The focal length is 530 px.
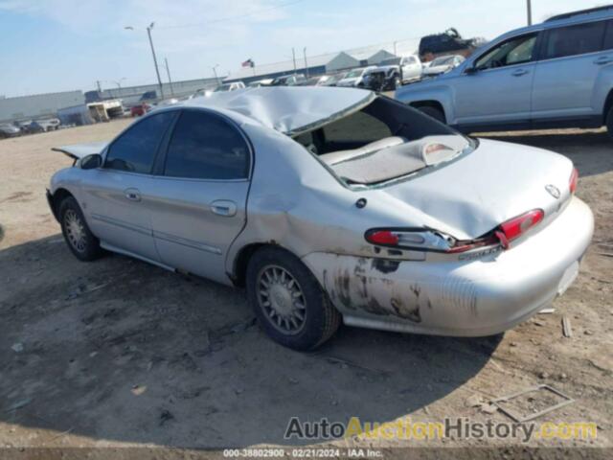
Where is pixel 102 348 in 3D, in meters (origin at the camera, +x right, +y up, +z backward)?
(-1.45, -0.84, -3.79)

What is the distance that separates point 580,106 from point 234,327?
625 cm

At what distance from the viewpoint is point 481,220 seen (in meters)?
2.69

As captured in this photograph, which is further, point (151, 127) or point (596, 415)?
point (151, 127)

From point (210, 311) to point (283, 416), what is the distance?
1478 millimetres

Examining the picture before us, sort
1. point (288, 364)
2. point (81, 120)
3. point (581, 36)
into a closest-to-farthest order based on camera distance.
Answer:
point (288, 364), point (581, 36), point (81, 120)

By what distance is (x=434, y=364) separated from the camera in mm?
3127

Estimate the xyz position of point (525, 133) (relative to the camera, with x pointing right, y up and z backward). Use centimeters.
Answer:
(403, 177, -979)

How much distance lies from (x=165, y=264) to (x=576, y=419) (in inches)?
121

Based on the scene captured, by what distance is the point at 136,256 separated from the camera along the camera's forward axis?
15.3 feet

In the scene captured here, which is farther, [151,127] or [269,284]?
[151,127]

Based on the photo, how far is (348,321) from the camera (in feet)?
10.0

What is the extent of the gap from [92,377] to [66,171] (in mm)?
2712

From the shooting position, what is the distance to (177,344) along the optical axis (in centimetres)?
371

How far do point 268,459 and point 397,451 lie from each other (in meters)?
0.62

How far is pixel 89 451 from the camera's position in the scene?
276 centimetres

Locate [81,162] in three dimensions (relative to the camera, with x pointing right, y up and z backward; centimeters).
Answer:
(-207, 62, -490)

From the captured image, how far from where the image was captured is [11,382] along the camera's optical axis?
3.50m

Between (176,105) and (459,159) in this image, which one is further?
(176,105)

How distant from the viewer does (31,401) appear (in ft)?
10.7

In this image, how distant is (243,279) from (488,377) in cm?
170

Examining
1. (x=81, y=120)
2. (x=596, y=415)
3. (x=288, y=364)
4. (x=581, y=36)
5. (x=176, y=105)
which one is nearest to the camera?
(x=596, y=415)

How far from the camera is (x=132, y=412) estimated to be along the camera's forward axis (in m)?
3.02
